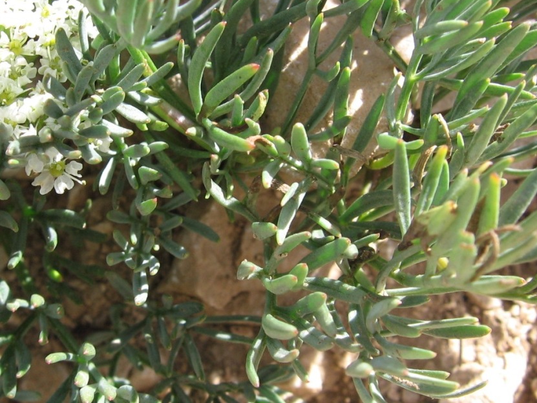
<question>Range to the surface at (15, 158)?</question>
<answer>Approximately 21.8 centimeters.</answer>
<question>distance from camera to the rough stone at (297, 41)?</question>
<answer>I'd say 26.3 centimeters.</answer>
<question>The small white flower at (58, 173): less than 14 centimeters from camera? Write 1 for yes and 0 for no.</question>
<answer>0</answer>
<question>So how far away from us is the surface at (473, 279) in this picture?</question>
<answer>The depth is 18.8 centimeters.</answer>
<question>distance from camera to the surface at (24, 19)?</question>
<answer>Close to 22.3 centimeters.</answer>
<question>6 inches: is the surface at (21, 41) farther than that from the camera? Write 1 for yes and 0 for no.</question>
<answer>1</answer>
